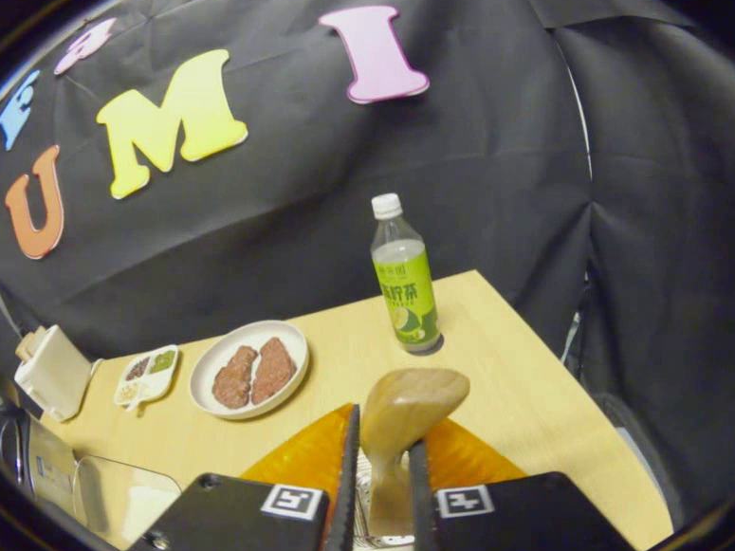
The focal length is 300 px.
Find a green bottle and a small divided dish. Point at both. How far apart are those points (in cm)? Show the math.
Green bottle: at (406, 282), depth ~ 33.4 cm
Small divided dish: at (147, 376), depth ~ 43.2 cm
Difference in the image plane ~ 51.2 cm
Depth difference = 43.2 - 33.4 = 9.8 cm
Total distance = sqrt(difference in the image plane**2 + depth difference**2) = sqrt(51.2**2 + 9.8**2) = 52.1 cm
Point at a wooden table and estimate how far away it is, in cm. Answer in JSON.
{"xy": [512, 385], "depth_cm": 30.0}
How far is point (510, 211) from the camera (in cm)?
64.1
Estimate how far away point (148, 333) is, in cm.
63.7
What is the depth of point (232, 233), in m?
0.59
